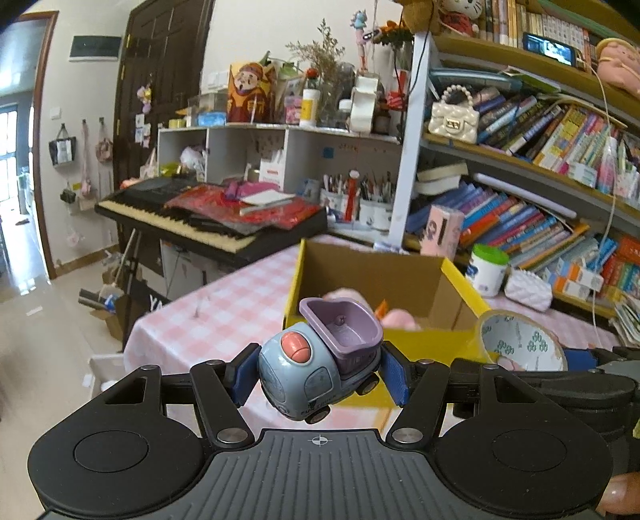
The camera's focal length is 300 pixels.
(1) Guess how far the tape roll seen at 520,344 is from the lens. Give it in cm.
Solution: Roughly 21.1 centimetres from the viewpoint.
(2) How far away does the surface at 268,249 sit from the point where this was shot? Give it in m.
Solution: Approximately 0.703 metres.
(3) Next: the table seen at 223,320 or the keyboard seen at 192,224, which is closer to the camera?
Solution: That would be the table.
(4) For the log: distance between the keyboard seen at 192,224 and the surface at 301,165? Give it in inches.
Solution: It's about 18.3 inches.
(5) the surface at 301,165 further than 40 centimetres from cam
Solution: Yes
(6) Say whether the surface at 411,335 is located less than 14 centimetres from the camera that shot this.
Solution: No
